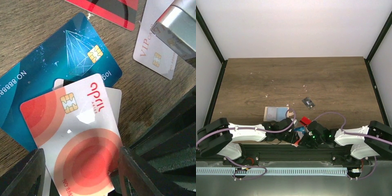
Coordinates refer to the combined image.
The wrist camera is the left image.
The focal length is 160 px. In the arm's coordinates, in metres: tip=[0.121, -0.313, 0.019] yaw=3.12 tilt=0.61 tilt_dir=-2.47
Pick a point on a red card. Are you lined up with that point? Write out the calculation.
Red card: at (112, 8)
Going straight down, the gripper lands at: (73, 151)
Error right in the picture: about 0.033 m
Error up in the picture: about 0.099 m
Picture right, in the arm's axes = (cos(yaw), sin(yaw)) = (cos(3.12), sin(3.12)) = (-1.000, 0.022)
Picture up, in the arm's axes = (-sin(yaw), cos(yaw)) = (-0.022, -1.000)
Move = error right * picture right + error up * picture up = 0.033 * (-1.000, 0.022) + 0.099 * (-0.022, -1.000) = (-0.035, -0.098) m
Target = tip + move = (0.121, -0.313) + (-0.035, -0.098) = (0.086, -0.411) m
Length of the move = sqrt((-0.035)^2 + (-0.098)^2) = 0.104 m
Lined up (within 0.02 m)? 0.104 >= 0.02, so no
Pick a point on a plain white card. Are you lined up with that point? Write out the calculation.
Plain white card: at (114, 100)
Going straight down, the gripper lands at: (73, 151)
Error right in the picture: about 0.035 m
Error up in the picture: about 0.033 m
Picture right, in the arm's axes = (cos(yaw), sin(yaw)) = (cos(3.12), sin(3.12)) = (-1.000, 0.022)
Picture up, in the arm's axes = (-sin(yaw), cos(yaw)) = (-0.022, -1.000)
Move = error right * picture right + error up * picture up = 0.035 * (-1.000, 0.022) + 0.033 * (-0.022, -1.000) = (-0.036, -0.032) m
Target = tip + move = (0.121, -0.313) + (-0.036, -0.032) = (0.085, -0.345) m
Length of the move = sqrt((-0.036)^2 + (-0.032)^2) = 0.048 m
Lined up (within 0.02 m)? 0.048 >= 0.02, so no
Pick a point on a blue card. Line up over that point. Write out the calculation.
Blue card: at (46, 77)
Going straight down, the gripper lands at: (73, 151)
Error right in the picture: about -0.017 m
Error up in the picture: about 0.048 m
Picture right, in the arm's axes = (cos(yaw), sin(yaw)) = (cos(3.12), sin(3.12)) = (-1.000, 0.022)
Picture up, in the arm's axes = (-sin(yaw), cos(yaw)) = (-0.022, -1.000)
Move = error right * picture right + error up * picture up = -0.017 * (-1.000, 0.022) + 0.048 * (-0.022, -1.000) = (0.016, -0.048) m
Target = tip + move = (0.121, -0.313) + (0.016, -0.048) = (0.137, -0.361) m
Length of the move = sqrt(0.016^2 + (-0.048)^2) = 0.051 m
Lined up before the move (within 0.02 m)? 0.051 >= 0.02, so no
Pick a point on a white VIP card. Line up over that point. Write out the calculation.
White VIP card: at (153, 45)
Going straight down, the gripper lands at: (73, 151)
Error right in the picture: about 0.077 m
Error up in the picture: about 0.078 m
Picture right, in the arm's axes = (cos(yaw), sin(yaw)) = (cos(3.12), sin(3.12)) = (-1.000, 0.022)
Picture up, in the arm's axes = (-sin(yaw), cos(yaw)) = (-0.022, -1.000)
Move = error right * picture right + error up * picture up = 0.077 * (-1.000, 0.022) + 0.078 * (-0.022, -1.000) = (-0.079, -0.076) m
Target = tip + move = (0.121, -0.313) + (-0.079, -0.076) = (0.042, -0.389) m
Length of the move = sqrt((-0.079)^2 + (-0.076)^2) = 0.110 m
Lined up before the move (within 0.02 m)? 0.110 >= 0.02, so no
